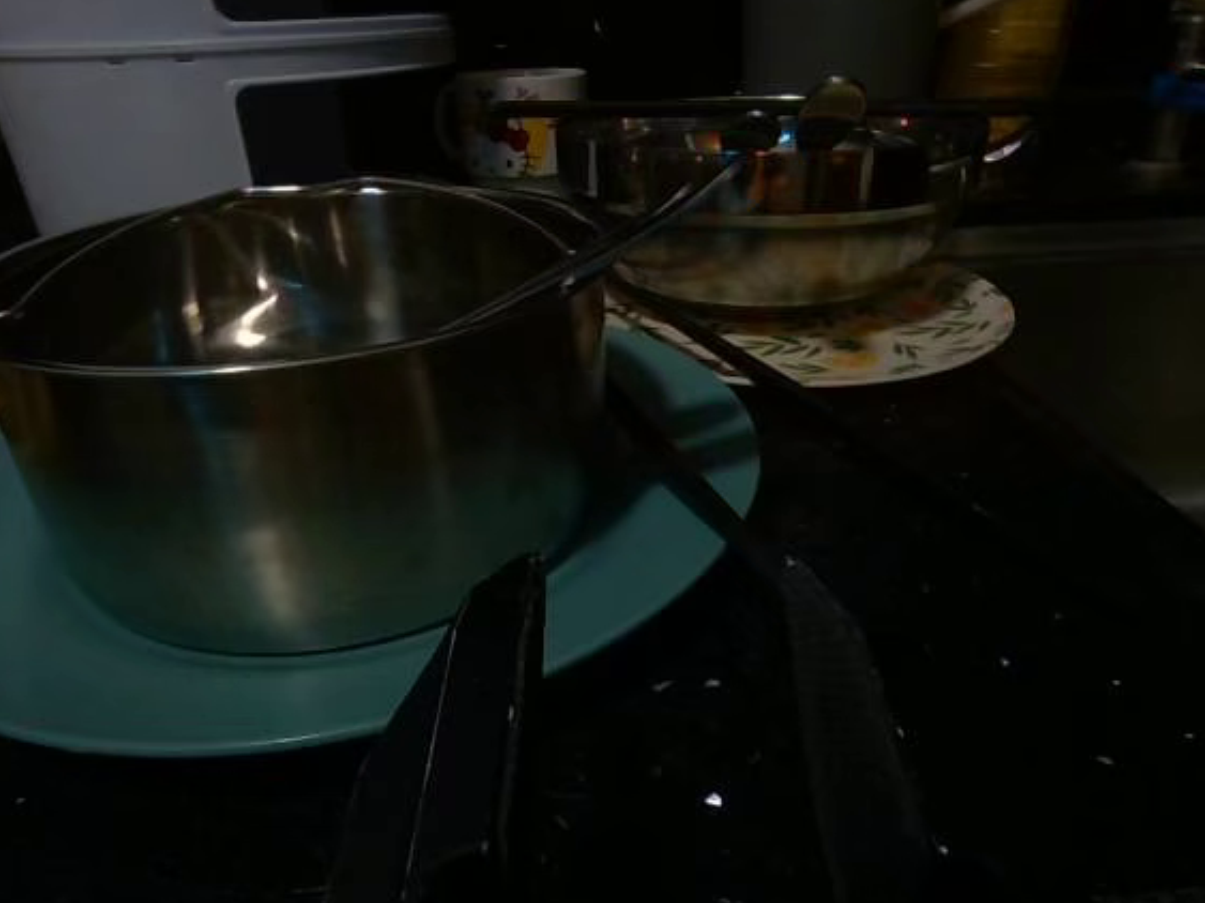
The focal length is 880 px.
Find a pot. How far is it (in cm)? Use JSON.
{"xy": [272, 467], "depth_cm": 15.9}
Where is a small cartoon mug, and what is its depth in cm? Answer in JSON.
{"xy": [510, 150], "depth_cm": 53.6}
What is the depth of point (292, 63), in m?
0.388
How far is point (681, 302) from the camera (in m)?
0.350
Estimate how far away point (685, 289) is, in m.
0.344
